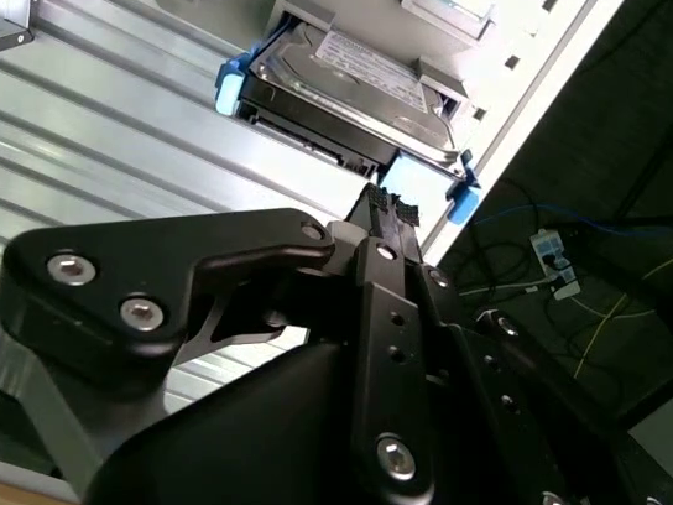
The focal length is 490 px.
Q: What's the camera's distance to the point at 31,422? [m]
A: The point at 31,422 lies at roughly 0.078 m from the camera.
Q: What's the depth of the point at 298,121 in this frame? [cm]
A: From the lens, the point at 298,121 is about 19.9 cm away.
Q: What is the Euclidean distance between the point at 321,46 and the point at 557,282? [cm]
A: From the point at 321,46 to the point at 557,282 it is 129.9 cm.
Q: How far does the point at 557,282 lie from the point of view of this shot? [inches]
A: Measured from the camera, the point at 557,282 is 53.8 in away.
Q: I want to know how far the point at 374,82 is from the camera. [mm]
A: The point at 374,82 appears at a camera distance of 243 mm.
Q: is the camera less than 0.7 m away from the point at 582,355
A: No.
